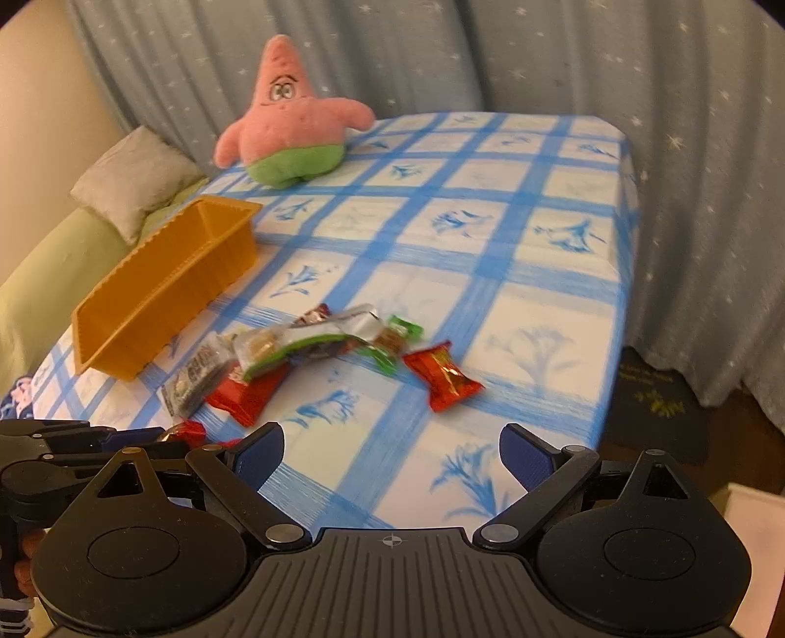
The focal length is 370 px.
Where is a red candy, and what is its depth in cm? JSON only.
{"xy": [434, 366], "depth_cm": 21.9}
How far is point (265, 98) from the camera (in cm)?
43.5
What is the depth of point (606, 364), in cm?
20.4
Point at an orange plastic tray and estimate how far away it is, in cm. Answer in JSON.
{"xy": [129, 339], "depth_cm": 30.4}
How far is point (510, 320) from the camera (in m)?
0.249
